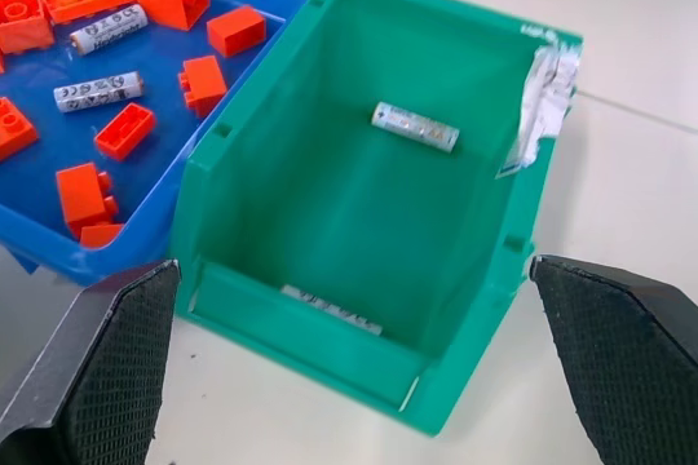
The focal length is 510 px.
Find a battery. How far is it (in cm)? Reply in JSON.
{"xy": [127, 21], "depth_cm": 31.0}
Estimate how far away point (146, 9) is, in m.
0.318
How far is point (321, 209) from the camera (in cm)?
26.9
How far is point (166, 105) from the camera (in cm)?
28.7
